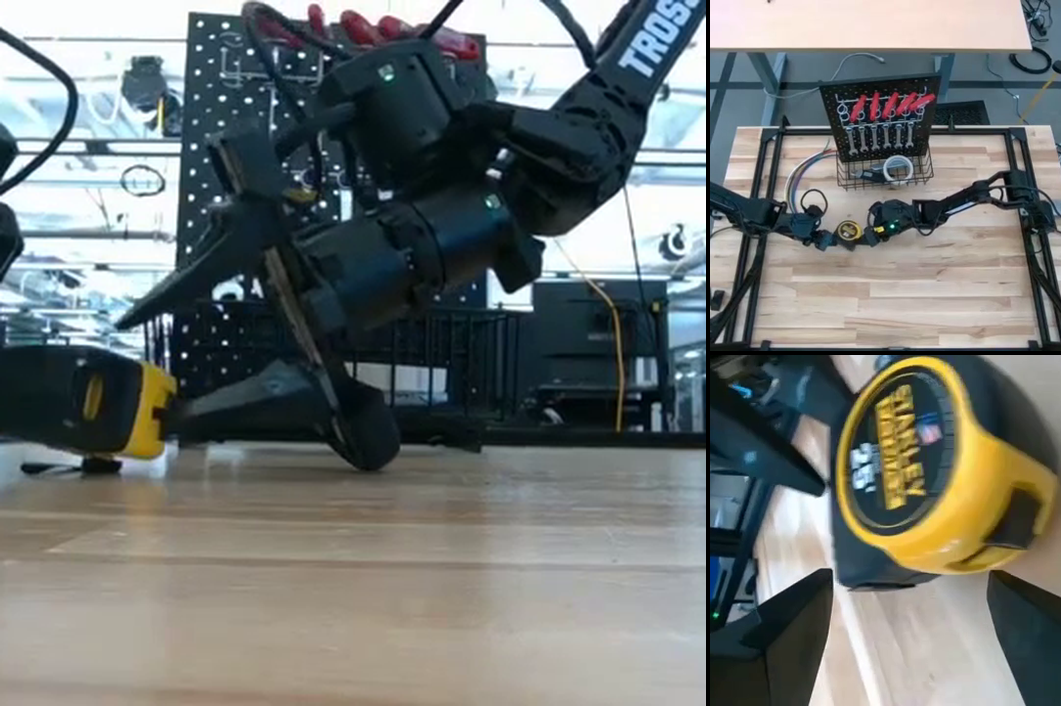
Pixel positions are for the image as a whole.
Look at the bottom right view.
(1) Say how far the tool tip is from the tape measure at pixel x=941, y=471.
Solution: 3.7cm
